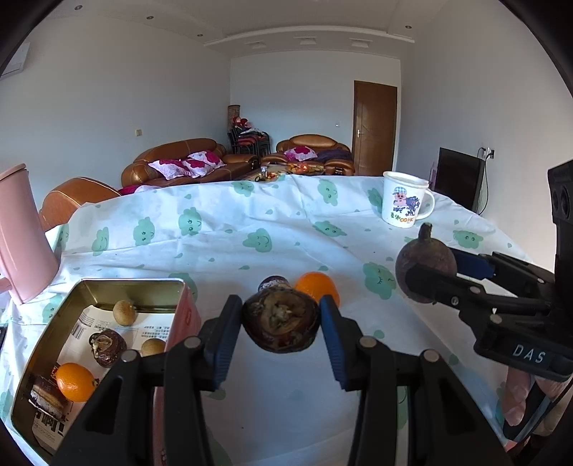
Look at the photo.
The true width of the brown wrinkled fruit at x=281, y=317 is 41 millimeters.
The z-distance from the camera to the brown wrinkled fruit at x=281, y=317 is 103 millimeters.
